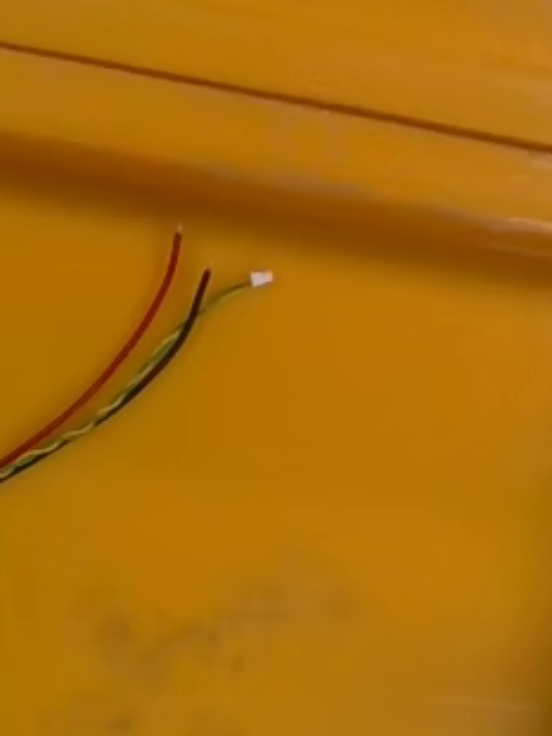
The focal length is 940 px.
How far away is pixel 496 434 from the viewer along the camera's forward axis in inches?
10.75

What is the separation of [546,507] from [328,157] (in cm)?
14.1

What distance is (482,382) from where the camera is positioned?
270mm

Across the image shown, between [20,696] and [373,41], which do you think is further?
[20,696]

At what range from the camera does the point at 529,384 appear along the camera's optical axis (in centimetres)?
27.2

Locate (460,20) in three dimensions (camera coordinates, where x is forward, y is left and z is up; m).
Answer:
(0.251, -0.049, 0.093)

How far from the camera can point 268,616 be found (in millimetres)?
274

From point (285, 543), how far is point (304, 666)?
0.039 meters

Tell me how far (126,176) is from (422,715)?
18.2cm

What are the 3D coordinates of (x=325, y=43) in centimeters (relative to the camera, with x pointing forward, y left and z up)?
(18.5, -1.0, 6.4)

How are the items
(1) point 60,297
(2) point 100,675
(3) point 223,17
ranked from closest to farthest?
(3) point 223,17
(1) point 60,297
(2) point 100,675

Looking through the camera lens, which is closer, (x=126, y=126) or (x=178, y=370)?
(x=126, y=126)

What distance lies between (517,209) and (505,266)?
0.071 metres

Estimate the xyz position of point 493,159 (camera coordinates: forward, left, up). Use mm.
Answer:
(193, -44, 43)

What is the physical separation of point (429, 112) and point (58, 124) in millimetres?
74

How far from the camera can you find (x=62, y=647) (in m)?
0.268

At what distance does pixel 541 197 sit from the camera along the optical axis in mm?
196

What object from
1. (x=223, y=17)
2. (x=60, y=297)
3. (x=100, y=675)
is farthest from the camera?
(x=100, y=675)

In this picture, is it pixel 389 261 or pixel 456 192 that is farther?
pixel 389 261

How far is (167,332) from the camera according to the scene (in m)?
0.255

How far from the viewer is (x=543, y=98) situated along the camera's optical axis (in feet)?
0.631

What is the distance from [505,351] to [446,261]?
0.031 m

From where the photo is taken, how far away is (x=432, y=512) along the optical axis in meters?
0.275
